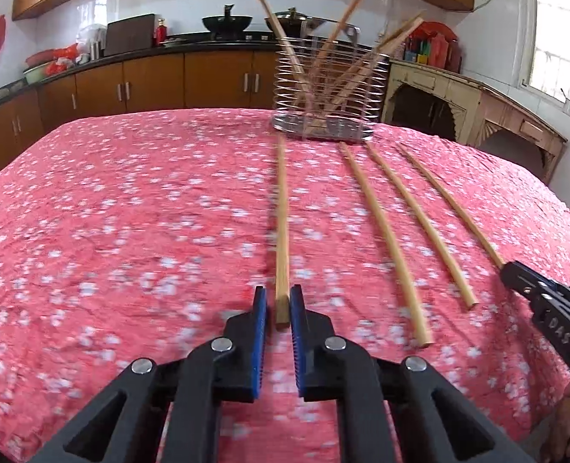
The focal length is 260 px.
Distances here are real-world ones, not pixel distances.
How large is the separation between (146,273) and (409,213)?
0.667 ft

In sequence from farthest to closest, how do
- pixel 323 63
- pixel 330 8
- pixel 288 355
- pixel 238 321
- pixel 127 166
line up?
1. pixel 330 8
2. pixel 323 63
3. pixel 127 166
4. pixel 288 355
5. pixel 238 321

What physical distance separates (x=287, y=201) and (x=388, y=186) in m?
0.11

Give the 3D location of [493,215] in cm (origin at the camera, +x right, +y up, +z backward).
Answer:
(24.5, 1.8, -23.3)

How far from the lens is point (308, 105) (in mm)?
290

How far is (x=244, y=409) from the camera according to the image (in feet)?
0.28

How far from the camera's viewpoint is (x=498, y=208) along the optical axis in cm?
25.0

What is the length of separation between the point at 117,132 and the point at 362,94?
0.34 m

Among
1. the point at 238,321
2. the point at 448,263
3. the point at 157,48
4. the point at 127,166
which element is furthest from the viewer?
the point at 157,48

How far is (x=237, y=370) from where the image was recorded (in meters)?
0.06

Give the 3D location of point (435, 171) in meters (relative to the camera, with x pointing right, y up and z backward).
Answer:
(0.200, 0.079, -0.299)

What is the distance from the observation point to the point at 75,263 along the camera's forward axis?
125mm

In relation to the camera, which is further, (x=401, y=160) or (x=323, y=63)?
(x=401, y=160)

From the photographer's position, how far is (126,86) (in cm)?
108.5

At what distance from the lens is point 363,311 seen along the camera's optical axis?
12.9 centimetres

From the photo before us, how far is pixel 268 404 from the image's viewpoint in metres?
0.09

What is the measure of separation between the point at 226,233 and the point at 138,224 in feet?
0.21

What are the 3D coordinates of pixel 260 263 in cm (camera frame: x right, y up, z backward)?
(-1.4, -1.8, -14.8)

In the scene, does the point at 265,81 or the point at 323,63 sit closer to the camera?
the point at 323,63

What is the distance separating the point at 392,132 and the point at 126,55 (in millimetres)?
1433

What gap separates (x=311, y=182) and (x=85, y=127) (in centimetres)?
38.9

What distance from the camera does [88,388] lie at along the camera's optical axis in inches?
2.92

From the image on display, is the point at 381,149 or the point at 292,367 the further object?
the point at 381,149
